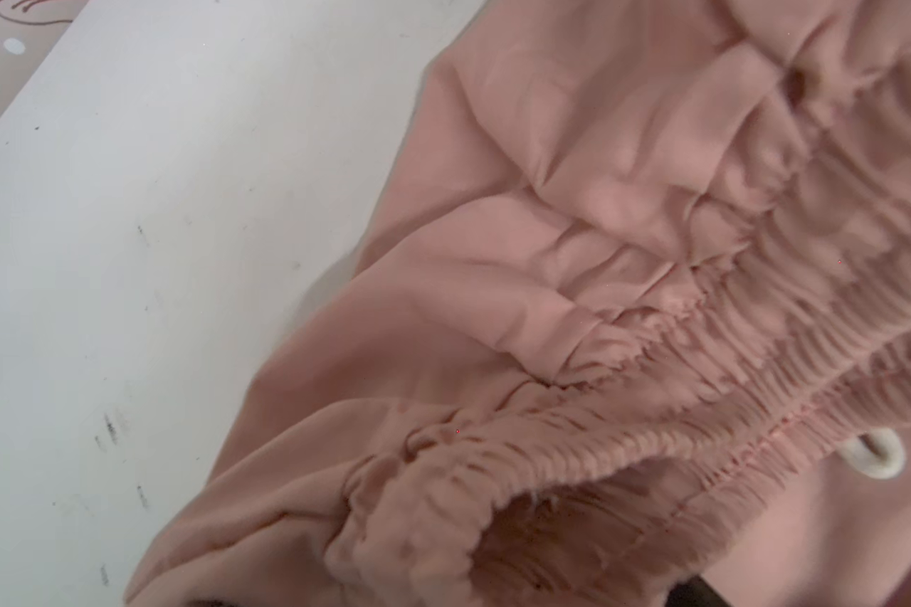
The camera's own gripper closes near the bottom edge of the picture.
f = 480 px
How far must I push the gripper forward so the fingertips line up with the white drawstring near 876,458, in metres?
0.023 metres.

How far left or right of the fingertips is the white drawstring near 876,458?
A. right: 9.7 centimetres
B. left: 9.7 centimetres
A

